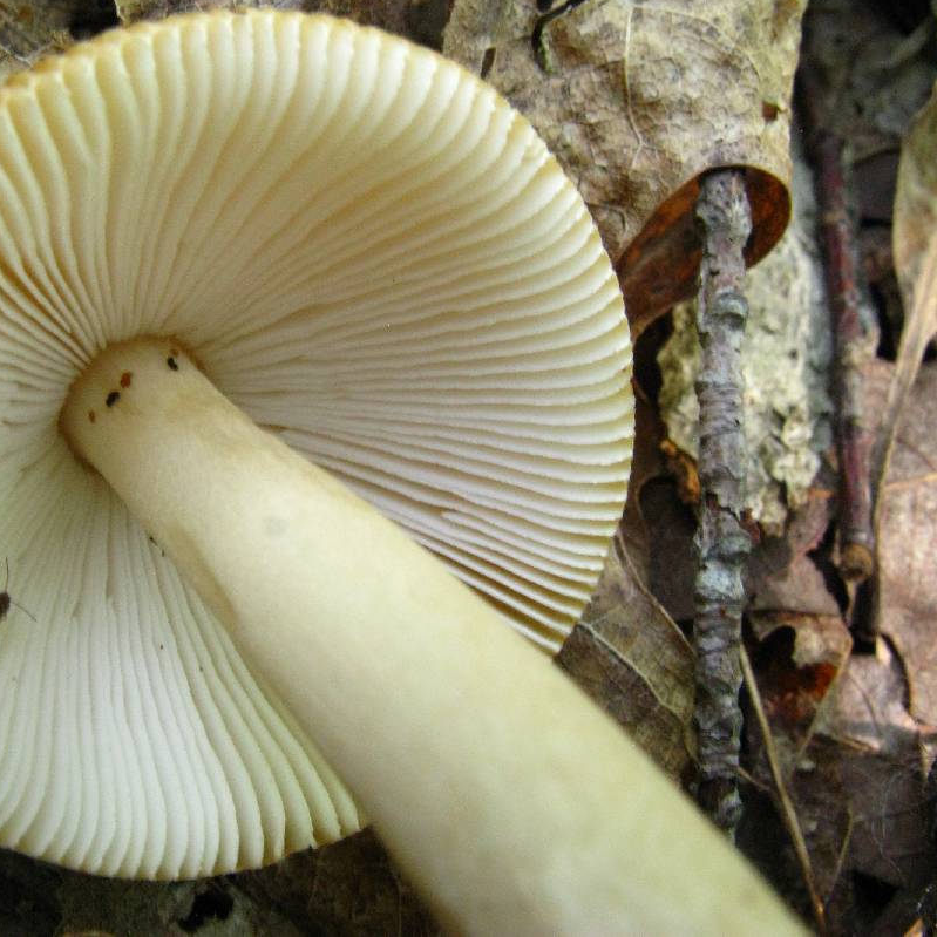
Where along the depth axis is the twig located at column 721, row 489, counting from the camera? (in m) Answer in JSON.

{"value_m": 0.130}

